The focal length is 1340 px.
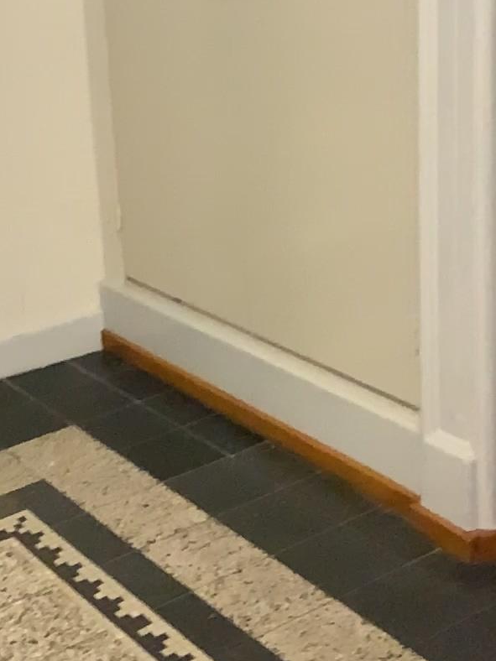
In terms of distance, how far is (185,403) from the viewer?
142 inches

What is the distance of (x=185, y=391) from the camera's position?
367cm

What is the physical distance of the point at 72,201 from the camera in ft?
12.5

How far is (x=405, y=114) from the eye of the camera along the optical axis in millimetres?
2739

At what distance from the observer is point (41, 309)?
385 centimetres

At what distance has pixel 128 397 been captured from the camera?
366 cm

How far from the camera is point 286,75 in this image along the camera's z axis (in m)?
3.01

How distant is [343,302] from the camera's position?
3063 mm
